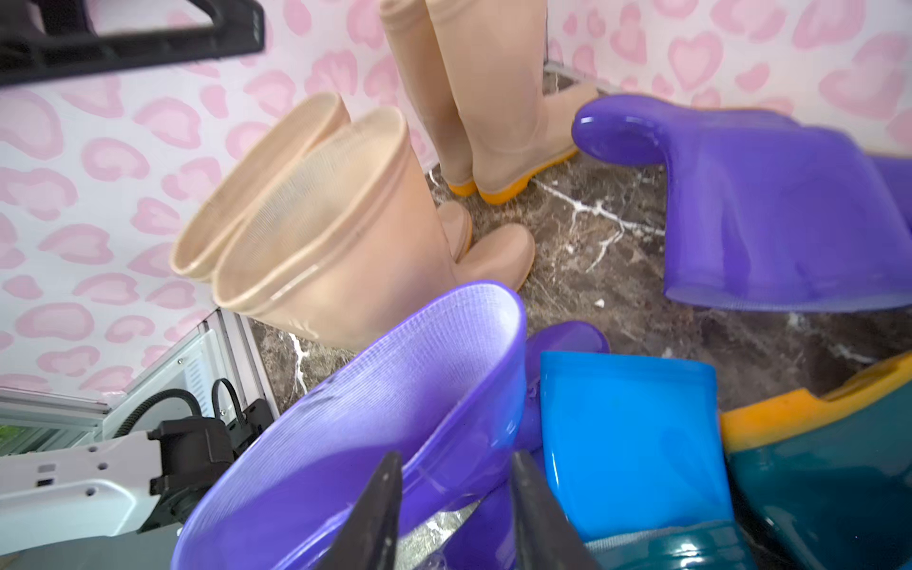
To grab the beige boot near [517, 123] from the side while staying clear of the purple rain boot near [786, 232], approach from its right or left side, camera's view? left
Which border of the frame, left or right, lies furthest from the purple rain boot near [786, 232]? left
